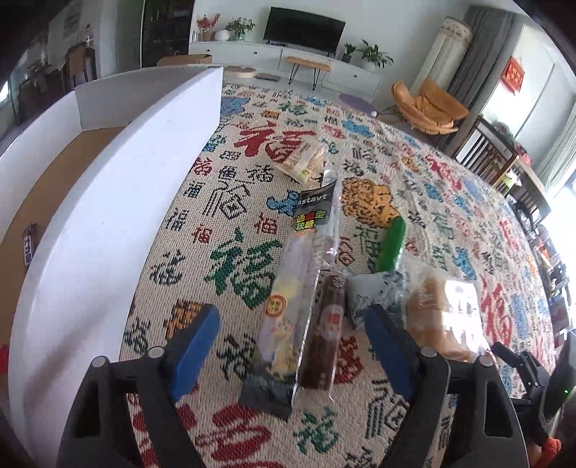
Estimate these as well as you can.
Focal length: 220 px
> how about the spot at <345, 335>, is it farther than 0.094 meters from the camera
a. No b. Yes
b
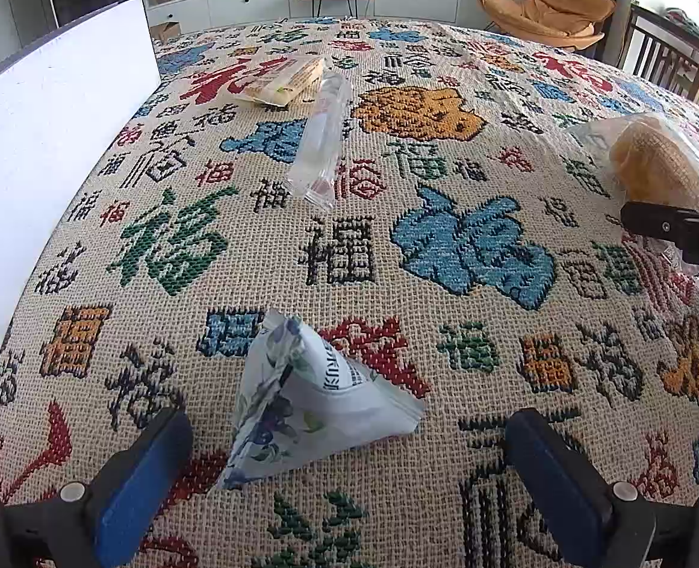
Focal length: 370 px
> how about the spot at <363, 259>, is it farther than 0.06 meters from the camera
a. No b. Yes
b
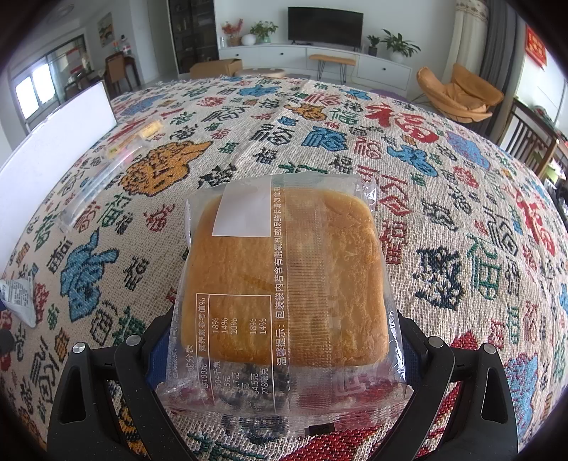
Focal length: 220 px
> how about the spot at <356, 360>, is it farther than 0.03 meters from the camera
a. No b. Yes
b
